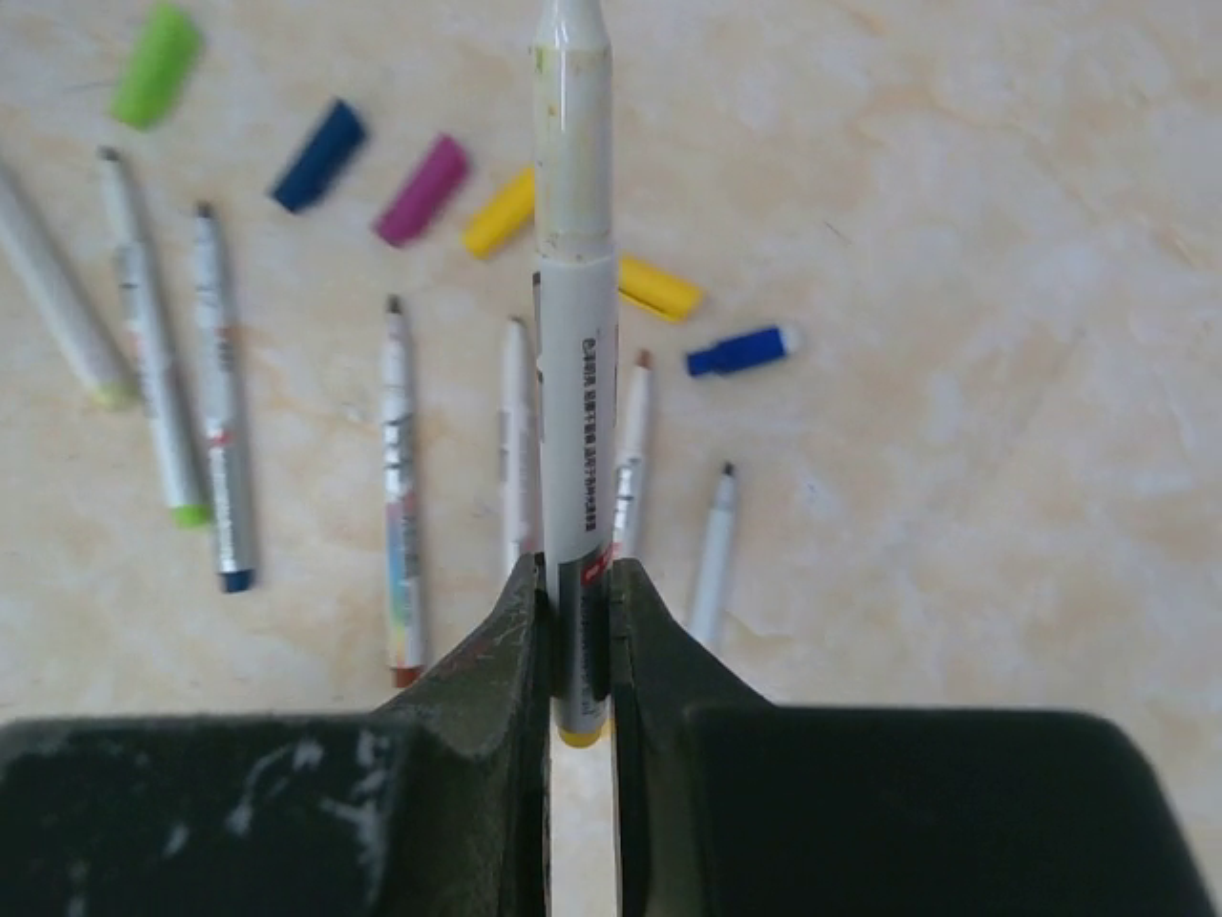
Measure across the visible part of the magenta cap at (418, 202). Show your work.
Physical size ~ 4.2 cm
Edge pixels: (389, 244), (461, 143)
Apparent size = sqrt((461 - 389)**2 + (244 - 143)**2) = 124 px
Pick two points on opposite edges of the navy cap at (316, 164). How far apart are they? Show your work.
Physical size ~ 4.1 cm
Edge pixels: (284, 208), (356, 112)
Apparent size = sqrt((356 - 284)**2 + (208 - 112)**2) = 120 px
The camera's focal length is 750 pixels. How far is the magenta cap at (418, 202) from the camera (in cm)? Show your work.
Depth = focal length * physical size / apparent size = 750 * 4.2 / 124 = 25.4 cm
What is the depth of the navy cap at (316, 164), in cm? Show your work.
Depth = focal length * physical size / apparent size = 750 * 4.1 / 120 = 25.6 cm
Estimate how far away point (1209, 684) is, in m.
0.28
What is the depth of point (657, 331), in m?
0.27
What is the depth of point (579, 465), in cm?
9.8
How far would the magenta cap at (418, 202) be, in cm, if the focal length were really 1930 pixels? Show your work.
Depth = focal length * physical size / apparent size = 1930 * 4.2 / 124 = 65.4 cm
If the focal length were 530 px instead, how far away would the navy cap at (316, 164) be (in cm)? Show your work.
Depth = focal length * physical size / apparent size = 530 * 4.1 / 120 = 18.1 cm
